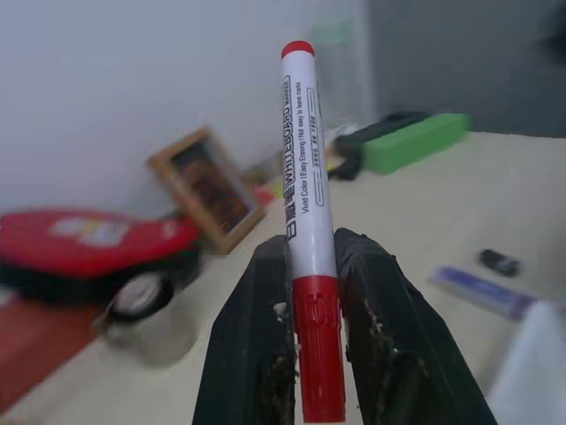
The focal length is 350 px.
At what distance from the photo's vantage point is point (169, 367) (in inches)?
14.50

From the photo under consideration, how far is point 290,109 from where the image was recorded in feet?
0.387

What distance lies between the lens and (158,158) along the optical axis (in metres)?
0.472

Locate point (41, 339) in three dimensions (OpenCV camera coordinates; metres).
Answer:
(-0.266, 0.138, 0.380)

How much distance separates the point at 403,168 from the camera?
2.075ft

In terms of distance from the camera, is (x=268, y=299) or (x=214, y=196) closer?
(x=268, y=299)

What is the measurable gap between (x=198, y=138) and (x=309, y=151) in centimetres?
46.0

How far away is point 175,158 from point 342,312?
1.492ft

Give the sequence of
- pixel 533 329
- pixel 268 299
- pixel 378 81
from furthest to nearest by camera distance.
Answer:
pixel 378 81 > pixel 533 329 > pixel 268 299

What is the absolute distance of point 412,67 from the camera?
0.897 metres

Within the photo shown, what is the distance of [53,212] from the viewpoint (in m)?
0.458

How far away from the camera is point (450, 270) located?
1.222 feet

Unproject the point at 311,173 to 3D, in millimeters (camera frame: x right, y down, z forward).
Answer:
(9, -13, 106)

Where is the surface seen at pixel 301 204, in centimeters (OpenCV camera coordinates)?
(0.5, -0.3, 10.1)

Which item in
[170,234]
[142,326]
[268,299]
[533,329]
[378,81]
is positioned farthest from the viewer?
[378,81]

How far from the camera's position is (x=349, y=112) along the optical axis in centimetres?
83.9

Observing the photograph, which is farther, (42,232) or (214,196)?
(214,196)

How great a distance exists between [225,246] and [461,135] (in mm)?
503

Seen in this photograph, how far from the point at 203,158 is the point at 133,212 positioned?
156mm

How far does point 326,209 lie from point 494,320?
0.978 feet

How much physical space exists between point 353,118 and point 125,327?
2.124 feet

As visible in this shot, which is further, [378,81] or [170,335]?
[378,81]

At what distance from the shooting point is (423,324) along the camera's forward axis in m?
0.063
